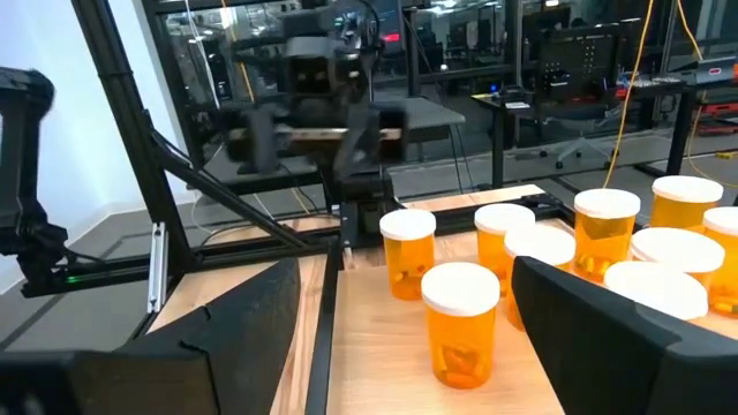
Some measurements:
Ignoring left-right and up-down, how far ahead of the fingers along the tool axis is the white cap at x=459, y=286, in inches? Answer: 3.7 inches
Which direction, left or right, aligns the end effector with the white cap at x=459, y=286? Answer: Right
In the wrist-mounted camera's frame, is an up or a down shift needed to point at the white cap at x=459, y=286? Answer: Down
